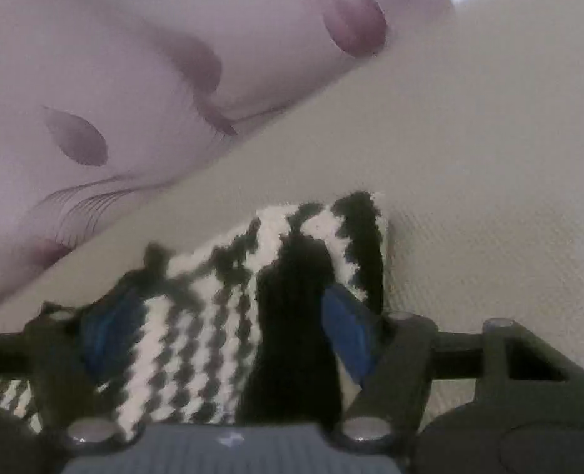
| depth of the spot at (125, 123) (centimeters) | 41 |
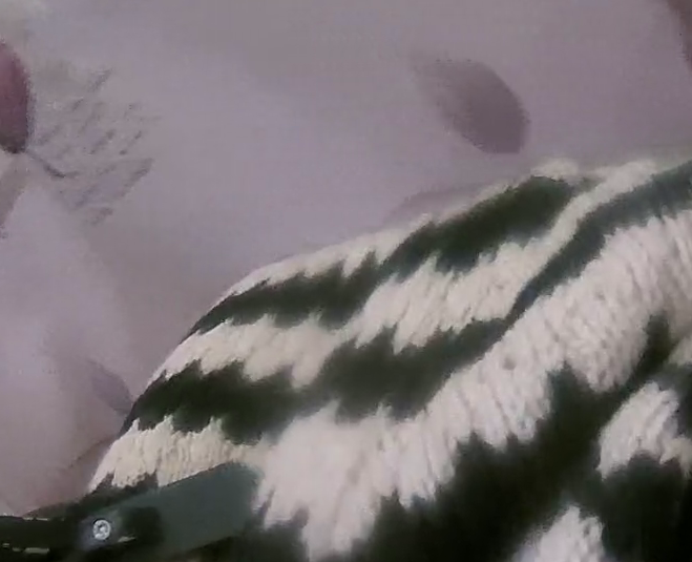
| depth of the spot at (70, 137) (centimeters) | 53 |
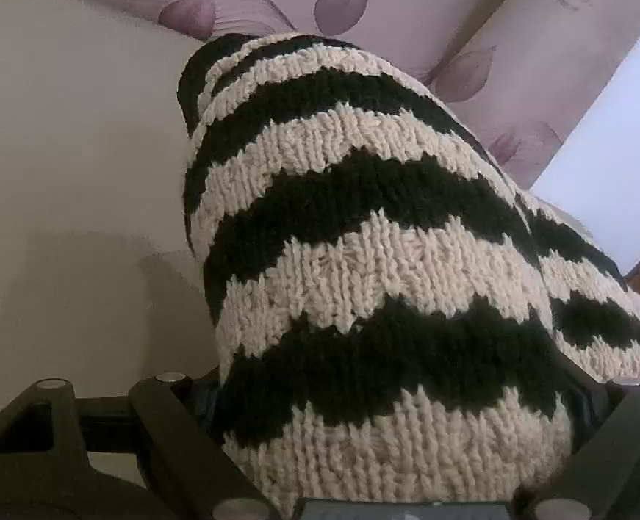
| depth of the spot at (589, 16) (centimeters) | 55 |
